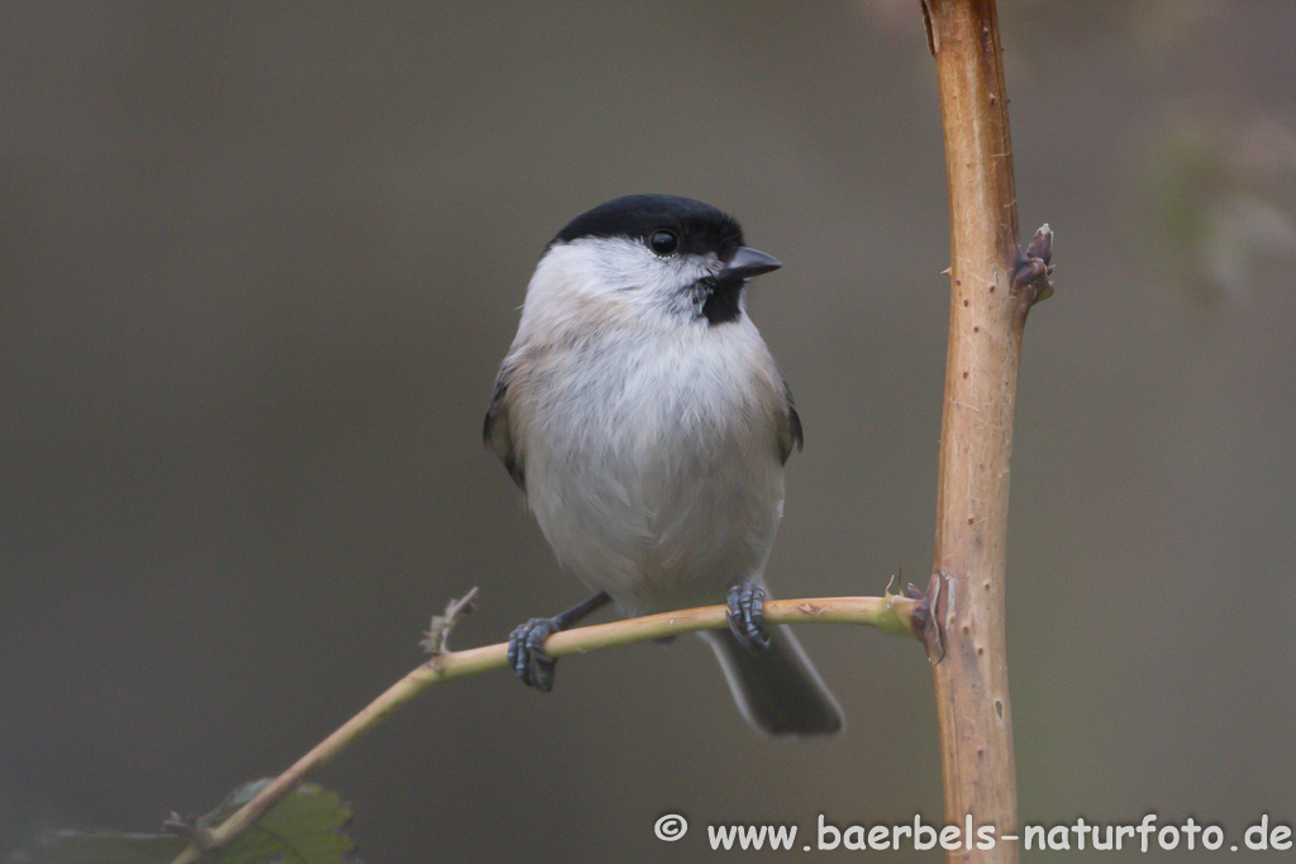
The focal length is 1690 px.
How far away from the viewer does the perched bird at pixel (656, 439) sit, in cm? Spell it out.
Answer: twenty-seven centimetres
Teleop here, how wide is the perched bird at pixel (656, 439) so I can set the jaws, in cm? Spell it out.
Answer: five centimetres
